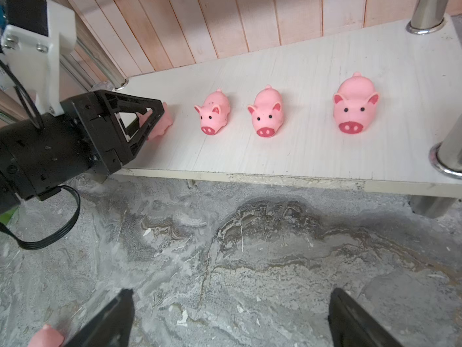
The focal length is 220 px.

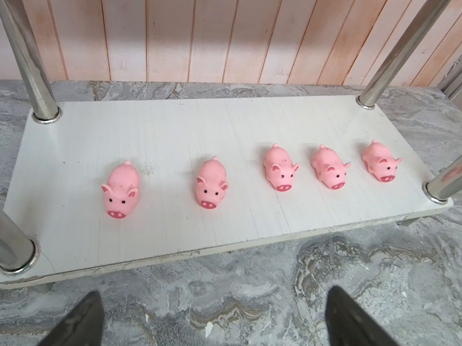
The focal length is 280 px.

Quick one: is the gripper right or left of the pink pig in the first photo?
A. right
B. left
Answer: B. left
